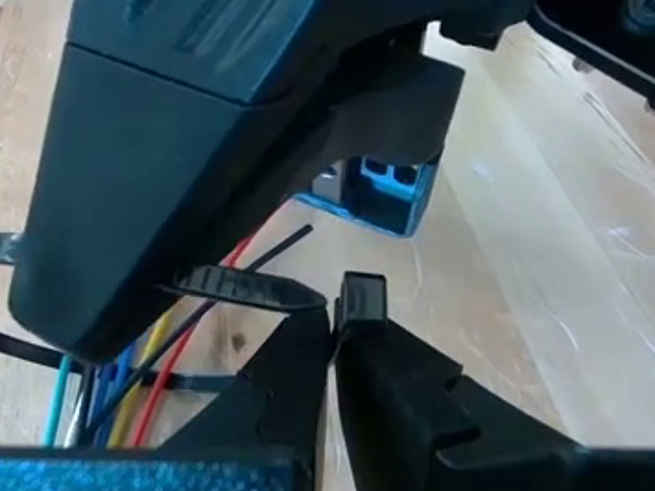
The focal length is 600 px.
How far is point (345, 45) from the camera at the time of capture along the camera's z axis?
0.267 feet

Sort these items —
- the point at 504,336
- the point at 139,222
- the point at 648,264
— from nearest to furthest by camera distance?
the point at 139,222, the point at 504,336, the point at 648,264

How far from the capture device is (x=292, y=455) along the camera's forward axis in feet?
0.117

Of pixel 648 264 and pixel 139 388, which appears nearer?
pixel 139 388

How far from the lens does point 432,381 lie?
0.242ft

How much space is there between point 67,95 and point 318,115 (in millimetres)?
37

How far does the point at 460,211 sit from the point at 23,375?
0.504ft

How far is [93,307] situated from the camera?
0.070 meters

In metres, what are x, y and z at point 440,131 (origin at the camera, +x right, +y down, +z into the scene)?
(0.022, -0.023, 0.120)

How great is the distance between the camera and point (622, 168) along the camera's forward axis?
24.9 centimetres

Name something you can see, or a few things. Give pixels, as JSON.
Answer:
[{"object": "coloured wires", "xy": [109, 392]}]

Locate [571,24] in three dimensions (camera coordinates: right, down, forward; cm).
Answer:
(4.6, -4.2, 11.7)

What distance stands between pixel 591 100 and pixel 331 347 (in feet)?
0.775

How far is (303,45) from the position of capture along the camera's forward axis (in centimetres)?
7.3

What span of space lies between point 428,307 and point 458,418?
0.129 meters

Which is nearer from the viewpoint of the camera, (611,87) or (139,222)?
(139,222)

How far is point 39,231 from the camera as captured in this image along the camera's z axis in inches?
2.81

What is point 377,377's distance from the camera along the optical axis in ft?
0.251
